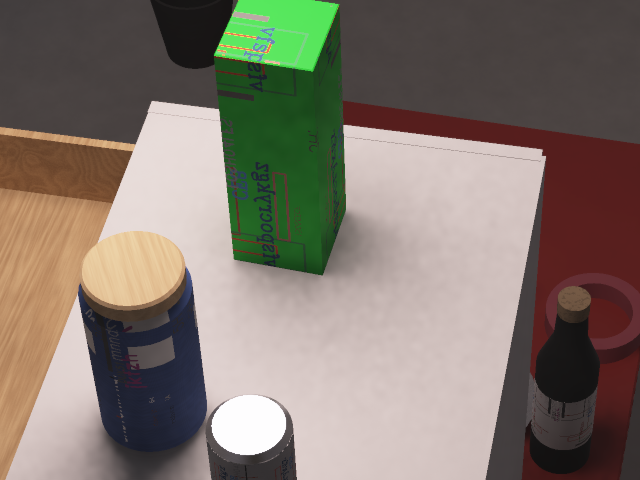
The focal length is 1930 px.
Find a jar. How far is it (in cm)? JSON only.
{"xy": [143, 340], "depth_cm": 122.8}
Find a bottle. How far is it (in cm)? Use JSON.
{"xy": [565, 388], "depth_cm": 181.0}
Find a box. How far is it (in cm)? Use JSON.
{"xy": [283, 131], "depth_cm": 132.3}
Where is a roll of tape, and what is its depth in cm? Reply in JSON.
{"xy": [612, 294], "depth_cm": 204.9}
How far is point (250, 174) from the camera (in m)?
1.364
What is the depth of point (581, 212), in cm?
214.8
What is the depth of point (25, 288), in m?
1.553
